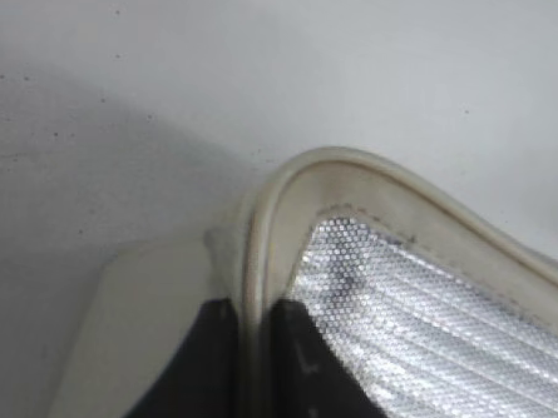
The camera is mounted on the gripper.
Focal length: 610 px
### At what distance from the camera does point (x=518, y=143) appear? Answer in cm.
34.9 cm

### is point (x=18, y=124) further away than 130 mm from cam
yes

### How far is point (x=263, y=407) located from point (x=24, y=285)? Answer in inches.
6.2 in

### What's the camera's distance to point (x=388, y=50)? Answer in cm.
32.3 cm

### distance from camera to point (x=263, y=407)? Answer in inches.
4.2 in

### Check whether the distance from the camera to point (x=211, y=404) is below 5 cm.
no

